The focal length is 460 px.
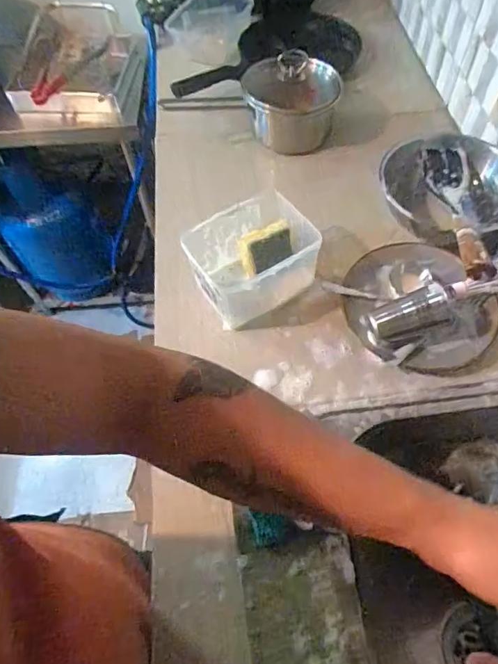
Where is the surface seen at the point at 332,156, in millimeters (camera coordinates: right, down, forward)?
(157, -319, 830)

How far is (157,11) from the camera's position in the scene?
3.614 feet

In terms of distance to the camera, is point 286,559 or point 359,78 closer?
point 286,559

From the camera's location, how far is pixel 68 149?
1.175m

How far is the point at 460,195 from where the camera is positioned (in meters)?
0.705

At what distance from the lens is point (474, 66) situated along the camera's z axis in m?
0.766

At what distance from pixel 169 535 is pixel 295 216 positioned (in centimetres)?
44.1

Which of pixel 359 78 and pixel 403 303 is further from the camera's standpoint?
pixel 359 78

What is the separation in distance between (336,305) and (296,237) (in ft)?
0.371

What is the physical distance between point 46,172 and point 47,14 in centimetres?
35.9

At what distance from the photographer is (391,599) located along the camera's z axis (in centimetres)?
62.8

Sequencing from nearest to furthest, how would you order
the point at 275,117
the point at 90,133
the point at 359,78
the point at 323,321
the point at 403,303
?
the point at 403,303 → the point at 323,321 → the point at 275,117 → the point at 359,78 → the point at 90,133

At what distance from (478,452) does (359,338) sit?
0.252 meters

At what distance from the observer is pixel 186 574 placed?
1.618ft

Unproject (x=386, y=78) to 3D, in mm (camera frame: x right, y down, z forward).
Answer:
(307, -557, 995)

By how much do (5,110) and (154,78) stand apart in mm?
348

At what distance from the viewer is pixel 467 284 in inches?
24.79

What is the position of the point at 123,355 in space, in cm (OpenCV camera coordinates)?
(-8.0, 1.6, 30.7)

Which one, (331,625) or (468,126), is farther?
(468,126)

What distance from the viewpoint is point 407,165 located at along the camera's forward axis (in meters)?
0.741

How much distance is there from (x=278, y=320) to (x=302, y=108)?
0.396 m

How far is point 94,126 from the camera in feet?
3.649

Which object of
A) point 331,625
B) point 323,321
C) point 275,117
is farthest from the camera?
point 275,117
